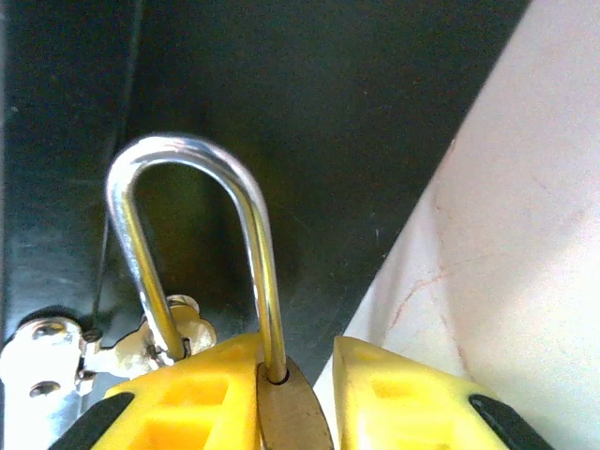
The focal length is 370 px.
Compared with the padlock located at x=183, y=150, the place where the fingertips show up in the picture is lower.
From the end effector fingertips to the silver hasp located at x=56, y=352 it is 0.057 metres.
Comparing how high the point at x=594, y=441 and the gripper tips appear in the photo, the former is lower.
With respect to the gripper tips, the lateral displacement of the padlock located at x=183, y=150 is 0.020 metres to the left.
